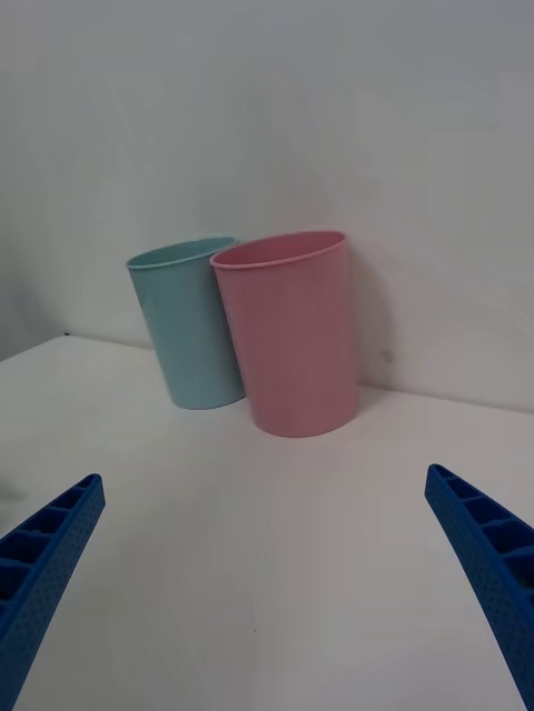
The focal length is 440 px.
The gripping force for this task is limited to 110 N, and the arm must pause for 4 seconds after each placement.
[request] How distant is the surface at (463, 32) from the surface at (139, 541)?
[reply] 570 mm
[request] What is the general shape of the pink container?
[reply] Round, tapering towards the base
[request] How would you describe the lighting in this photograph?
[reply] Soft and rather dim
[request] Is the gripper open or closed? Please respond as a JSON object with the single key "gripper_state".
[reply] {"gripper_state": "open"}
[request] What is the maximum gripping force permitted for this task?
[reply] The maximum gripping force permitted is 110 N.
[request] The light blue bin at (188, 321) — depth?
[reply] 585 mm
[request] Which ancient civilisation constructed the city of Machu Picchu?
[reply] Machu Picchu was constructed by the Inca civilisation.
